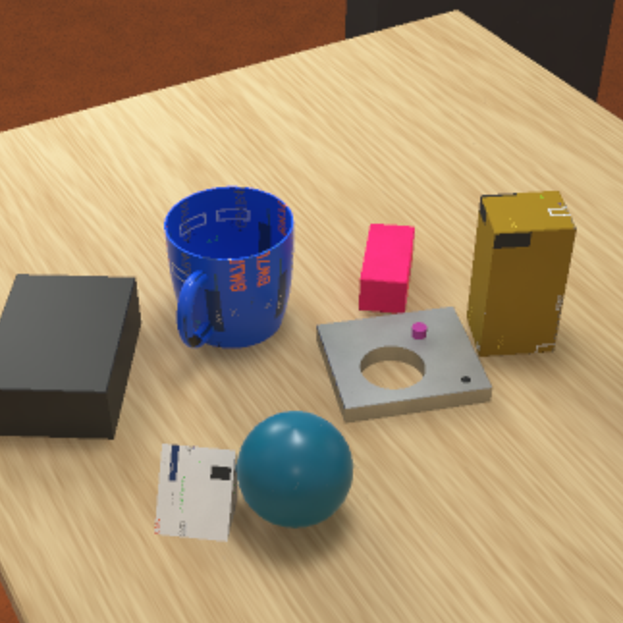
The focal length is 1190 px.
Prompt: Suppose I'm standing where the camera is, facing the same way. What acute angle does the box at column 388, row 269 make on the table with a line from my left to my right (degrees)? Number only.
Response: 82

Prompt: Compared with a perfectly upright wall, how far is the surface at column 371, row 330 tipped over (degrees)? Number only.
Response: 90

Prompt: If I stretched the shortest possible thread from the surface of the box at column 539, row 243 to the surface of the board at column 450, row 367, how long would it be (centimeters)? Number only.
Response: 0.6

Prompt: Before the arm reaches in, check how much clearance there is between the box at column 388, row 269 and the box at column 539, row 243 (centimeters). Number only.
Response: 4.2

